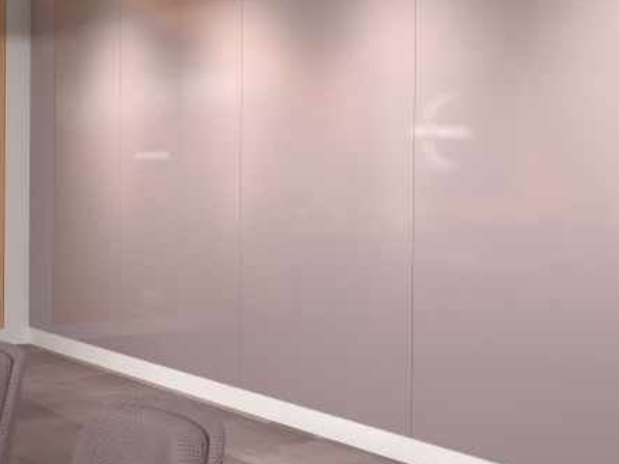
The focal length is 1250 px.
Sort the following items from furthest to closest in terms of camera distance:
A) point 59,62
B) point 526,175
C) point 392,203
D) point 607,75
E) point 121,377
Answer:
point 59,62 → point 121,377 → point 392,203 → point 526,175 → point 607,75

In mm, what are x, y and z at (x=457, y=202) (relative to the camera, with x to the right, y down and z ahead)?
(662, -133, 5557)

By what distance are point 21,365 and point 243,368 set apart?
417 centimetres

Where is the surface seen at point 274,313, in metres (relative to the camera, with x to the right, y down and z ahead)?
(-0.19, 0.44, 6.84)

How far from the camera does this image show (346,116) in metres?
6.24

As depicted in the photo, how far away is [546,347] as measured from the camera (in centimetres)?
512

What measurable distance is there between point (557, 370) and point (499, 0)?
1.58 metres

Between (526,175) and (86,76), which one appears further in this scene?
(86,76)

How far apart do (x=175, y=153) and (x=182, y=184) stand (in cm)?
21

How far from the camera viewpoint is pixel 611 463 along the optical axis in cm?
485

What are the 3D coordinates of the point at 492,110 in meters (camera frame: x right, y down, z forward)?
(0.79, -0.52, 5.35)

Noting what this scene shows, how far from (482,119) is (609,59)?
76cm

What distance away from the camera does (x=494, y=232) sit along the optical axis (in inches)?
211

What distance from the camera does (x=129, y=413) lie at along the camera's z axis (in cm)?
241

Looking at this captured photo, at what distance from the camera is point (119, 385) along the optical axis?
7.94 m

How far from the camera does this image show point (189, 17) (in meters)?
7.54

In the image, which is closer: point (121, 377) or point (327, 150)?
point (327, 150)

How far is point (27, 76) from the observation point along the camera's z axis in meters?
9.61

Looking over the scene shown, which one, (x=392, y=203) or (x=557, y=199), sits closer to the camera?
(x=557, y=199)

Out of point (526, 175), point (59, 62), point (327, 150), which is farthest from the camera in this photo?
point (59, 62)

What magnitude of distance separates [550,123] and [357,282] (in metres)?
1.52

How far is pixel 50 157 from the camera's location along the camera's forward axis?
933 cm

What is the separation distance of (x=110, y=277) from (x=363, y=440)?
2.90m
